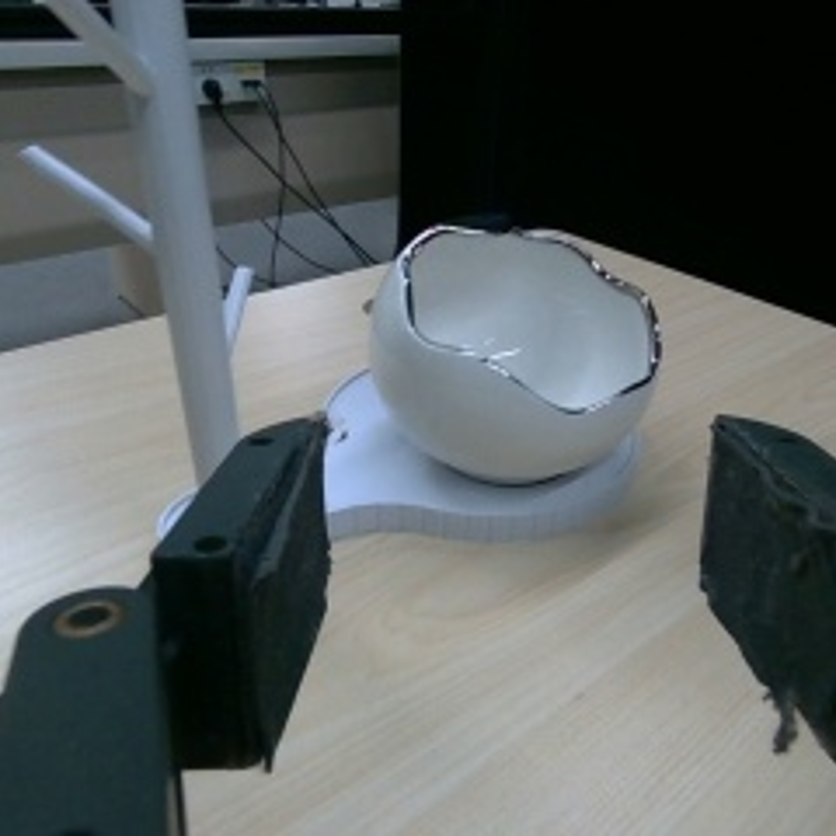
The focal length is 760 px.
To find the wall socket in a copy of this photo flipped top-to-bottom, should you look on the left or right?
left
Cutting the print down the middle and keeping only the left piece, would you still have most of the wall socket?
yes
